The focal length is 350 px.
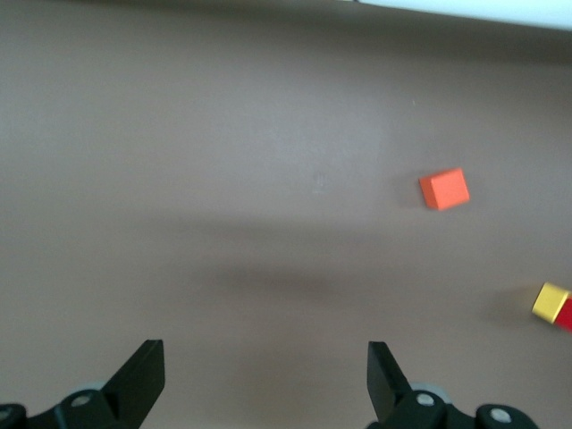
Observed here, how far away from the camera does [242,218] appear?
0.572 m

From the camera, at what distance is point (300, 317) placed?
59.1cm

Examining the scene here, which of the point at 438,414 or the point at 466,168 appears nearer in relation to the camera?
the point at 438,414

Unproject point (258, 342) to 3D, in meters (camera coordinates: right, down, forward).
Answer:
(-0.052, 0.215, 0.596)

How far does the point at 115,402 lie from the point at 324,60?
542 mm

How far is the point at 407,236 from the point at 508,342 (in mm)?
262

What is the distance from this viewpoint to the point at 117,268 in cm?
58.3

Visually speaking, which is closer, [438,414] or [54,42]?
[438,414]

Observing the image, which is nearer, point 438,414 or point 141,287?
point 438,414

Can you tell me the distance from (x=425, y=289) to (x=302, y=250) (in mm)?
219

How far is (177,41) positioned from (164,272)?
37.3 cm

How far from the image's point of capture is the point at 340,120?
0.553m

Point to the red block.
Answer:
(567, 315)

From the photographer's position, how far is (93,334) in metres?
0.596

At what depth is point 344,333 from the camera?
1.948 feet

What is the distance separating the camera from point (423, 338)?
0.594 m

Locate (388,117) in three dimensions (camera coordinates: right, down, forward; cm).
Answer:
(15.9, -16.1, 55.2)

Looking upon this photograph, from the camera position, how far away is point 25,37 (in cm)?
53.9

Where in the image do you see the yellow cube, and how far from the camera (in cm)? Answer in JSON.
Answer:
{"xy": [550, 301], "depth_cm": 56.0}
